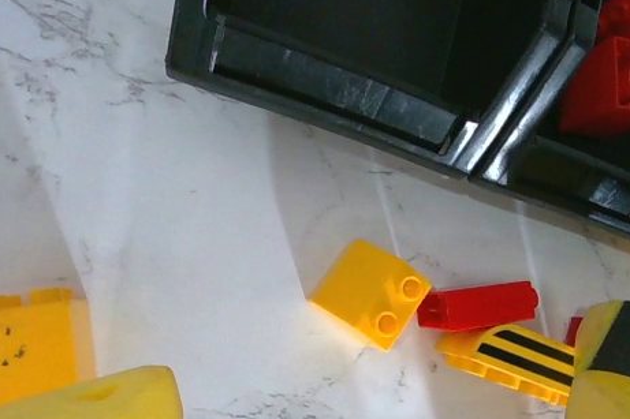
In the horizontal range covered by the slim red brick seen at [477, 306] and the square yellow brick seen at [371, 292], is the slim red brick seen at [477, 306] at the left or right end?
right
Were the slim red brick seen at [477, 306] swapped with the square yellow brick seen at [371, 292], would the slim red brick seen at [477, 306] move toward the left side of the frame?
yes
